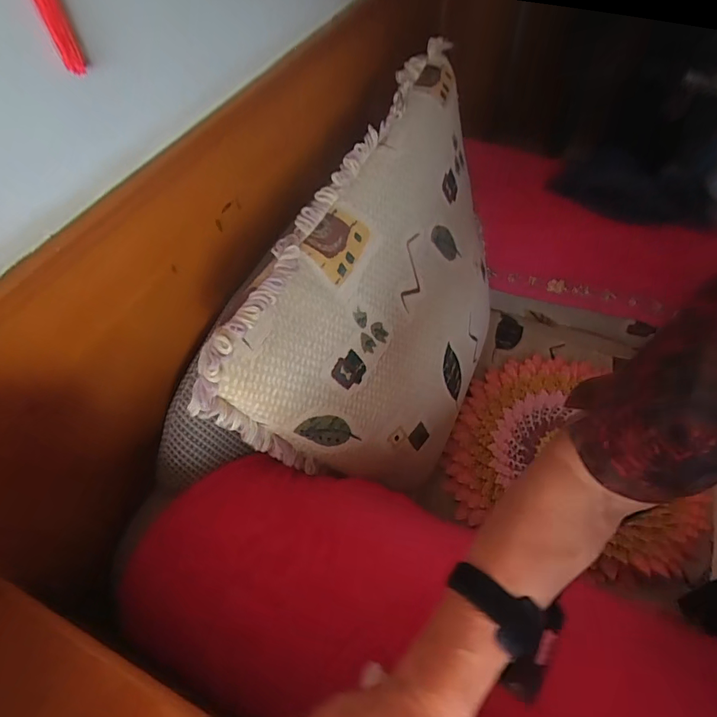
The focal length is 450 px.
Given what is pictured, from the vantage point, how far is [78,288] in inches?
19.61

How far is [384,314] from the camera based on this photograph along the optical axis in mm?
598

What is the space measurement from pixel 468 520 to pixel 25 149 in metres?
0.779

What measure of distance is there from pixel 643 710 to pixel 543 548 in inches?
9.84

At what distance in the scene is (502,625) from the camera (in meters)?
0.300

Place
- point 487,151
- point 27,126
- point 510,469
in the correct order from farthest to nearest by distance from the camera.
point 487,151
point 510,469
point 27,126

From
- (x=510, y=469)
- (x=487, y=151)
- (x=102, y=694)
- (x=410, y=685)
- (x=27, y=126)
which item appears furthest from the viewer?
(x=487, y=151)

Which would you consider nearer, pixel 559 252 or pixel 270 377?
pixel 270 377

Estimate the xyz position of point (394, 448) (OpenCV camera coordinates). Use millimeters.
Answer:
(52, 130, 654)

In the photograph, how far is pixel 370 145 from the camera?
0.578 metres

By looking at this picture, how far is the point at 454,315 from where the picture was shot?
2.390 ft

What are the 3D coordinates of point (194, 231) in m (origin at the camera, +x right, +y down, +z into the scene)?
(-0.199, -0.155, 0.545)

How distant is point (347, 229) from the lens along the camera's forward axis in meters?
0.543

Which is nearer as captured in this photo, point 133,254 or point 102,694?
point 102,694

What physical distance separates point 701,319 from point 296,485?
456 millimetres

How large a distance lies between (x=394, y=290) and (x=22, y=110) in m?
0.442

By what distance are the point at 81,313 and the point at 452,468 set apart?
0.614 meters

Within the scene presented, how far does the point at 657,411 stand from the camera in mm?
248

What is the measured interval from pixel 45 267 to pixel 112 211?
0.301 ft

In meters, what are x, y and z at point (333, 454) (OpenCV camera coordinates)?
(-0.033, 0.126, 0.588)

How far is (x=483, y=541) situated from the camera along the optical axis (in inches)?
13.13

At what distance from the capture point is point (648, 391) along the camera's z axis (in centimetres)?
25.4

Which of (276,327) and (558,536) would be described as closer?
(558,536)
